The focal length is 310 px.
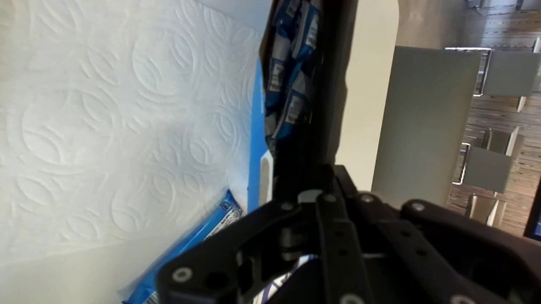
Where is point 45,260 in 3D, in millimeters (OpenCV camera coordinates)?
(-138, 65, 188)

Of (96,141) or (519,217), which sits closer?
(96,141)

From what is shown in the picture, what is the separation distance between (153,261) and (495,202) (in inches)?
254.76

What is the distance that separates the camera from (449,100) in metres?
0.724

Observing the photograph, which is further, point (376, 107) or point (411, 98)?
point (411, 98)

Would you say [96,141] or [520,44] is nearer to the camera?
[96,141]

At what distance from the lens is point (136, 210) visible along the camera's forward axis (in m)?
0.227

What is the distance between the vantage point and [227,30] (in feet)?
0.821

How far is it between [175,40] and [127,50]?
1.40 inches

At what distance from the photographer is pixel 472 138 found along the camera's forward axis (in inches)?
204.40

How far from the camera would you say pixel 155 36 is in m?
0.208

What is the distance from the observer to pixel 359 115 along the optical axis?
0.459 m

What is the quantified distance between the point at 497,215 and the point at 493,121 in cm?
168.8

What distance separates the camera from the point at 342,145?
1.443ft

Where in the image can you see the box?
[255,126]

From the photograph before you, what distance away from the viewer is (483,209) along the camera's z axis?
546.7 cm

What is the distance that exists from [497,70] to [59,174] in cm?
469.4

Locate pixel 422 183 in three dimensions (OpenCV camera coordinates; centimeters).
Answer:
(37.4, 7.4, 77.5)
